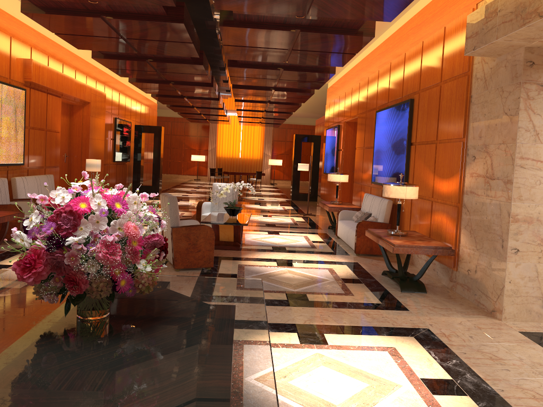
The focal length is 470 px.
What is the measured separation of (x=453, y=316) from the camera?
15.8 ft

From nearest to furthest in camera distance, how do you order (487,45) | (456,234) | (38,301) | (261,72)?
(38,301) → (487,45) → (456,234) → (261,72)

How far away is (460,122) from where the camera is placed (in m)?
5.78

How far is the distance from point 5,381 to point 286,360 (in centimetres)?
235

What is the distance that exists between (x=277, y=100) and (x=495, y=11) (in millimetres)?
9875

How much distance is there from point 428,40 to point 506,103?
8.16 ft

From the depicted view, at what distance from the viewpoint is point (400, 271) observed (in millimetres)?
5712

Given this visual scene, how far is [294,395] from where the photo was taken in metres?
3.01

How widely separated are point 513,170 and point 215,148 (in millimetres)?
24894

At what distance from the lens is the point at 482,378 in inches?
134

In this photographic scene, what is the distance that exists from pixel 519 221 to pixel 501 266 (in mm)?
490

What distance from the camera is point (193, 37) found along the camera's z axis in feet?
24.7

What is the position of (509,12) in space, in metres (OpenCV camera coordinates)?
(2.14, -1.55, 4.23)

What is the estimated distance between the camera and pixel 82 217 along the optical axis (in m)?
1.93

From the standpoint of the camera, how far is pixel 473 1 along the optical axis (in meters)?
5.67

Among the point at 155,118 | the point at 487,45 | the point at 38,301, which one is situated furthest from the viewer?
the point at 155,118

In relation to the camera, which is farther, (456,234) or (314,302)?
(456,234)

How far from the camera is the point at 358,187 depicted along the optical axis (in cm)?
1076

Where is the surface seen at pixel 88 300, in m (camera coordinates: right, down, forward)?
(-0.81, 0.51, 2.08)

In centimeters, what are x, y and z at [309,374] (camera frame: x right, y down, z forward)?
(27, 134, 331)

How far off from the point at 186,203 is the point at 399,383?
1190 cm

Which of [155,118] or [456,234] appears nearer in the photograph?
[456,234]
